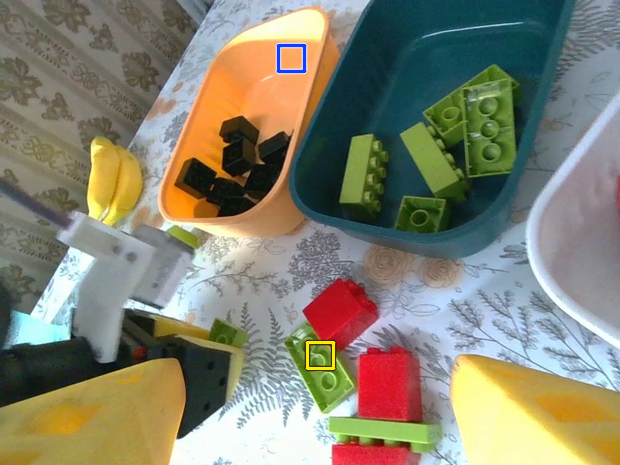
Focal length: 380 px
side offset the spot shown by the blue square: 1 inch to the left
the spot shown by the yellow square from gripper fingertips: 8 inches
